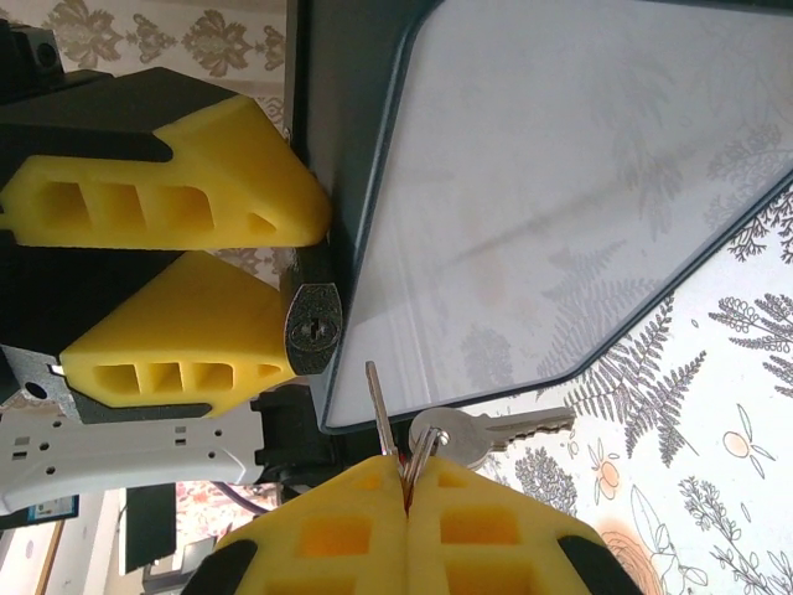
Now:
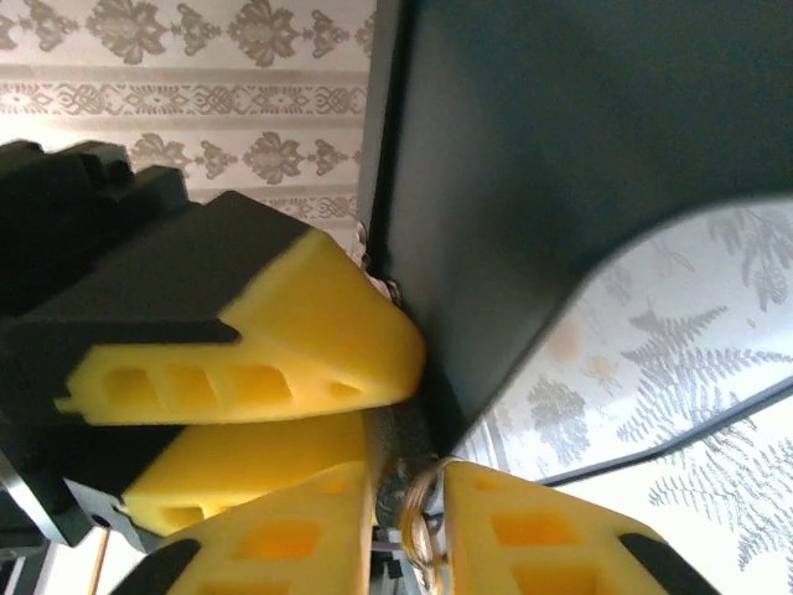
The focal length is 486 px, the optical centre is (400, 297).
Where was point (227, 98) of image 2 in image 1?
hidden
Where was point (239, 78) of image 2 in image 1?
hidden
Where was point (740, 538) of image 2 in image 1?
[626, 425]
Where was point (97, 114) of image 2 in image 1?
hidden
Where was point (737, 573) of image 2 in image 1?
[626, 457]
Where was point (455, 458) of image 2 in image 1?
on the gripper
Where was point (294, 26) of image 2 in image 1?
[247, 37]
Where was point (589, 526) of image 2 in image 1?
on the gripper
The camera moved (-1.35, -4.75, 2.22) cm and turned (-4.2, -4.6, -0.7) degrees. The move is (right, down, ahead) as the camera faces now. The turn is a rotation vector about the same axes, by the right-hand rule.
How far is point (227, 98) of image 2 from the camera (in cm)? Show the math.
Match in image 1: hidden, so can't triangulate
Estimated depth ≈ 54.7 cm
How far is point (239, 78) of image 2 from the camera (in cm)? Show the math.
Match in image 1: hidden, so can't triangulate
Estimated depth ≈ 53.8 cm
